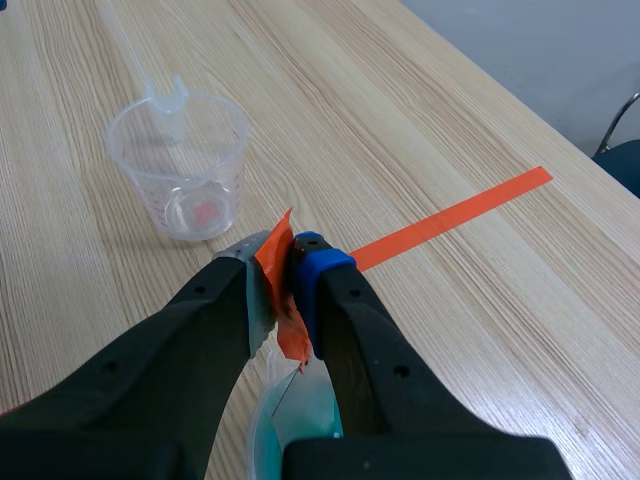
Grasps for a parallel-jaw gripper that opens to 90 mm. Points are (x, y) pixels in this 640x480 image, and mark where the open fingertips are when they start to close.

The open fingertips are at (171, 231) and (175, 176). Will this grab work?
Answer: Yes

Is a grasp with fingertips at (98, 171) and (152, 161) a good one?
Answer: Yes

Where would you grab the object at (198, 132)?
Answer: [[90, 160], [160, 158]]

